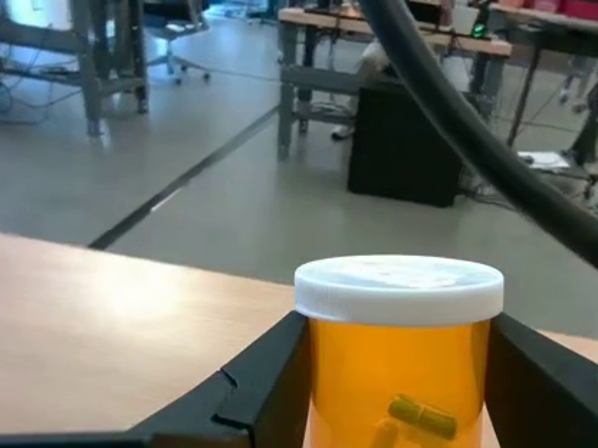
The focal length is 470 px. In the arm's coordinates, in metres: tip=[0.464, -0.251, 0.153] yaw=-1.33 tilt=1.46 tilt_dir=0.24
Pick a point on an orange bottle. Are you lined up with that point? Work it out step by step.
Orange bottle: at (400, 381)
Going straight down, the gripper lands at: (406, 336)
Gap right in the picture ≈ -0.003 m
Gap up in the picture ≈ -0.021 m
Picture right, in the arm's axes = (cos(yaw), sin(yaw)) = (cos(-1.33), sin(-1.33)) = (0.238, -0.971)
Picture up, in the arm's axes = (-sin(yaw), cos(yaw)) = (0.971, 0.238)
Move = gap right × picture right + gap up × picture up = -0.003 × (0.238, -0.971) + (-0.021) × (0.971, 0.238) = (-0.021, -0.002) m
Target = tip + move = (0.464, -0.251) + (-0.021, -0.002) = (0.443, -0.253) m
Distance to move = √((-0.021)² + (-0.002)²) = 0.021 m
Lined up (within 0.02 m)? 0.021 ≥ 0.02, so no
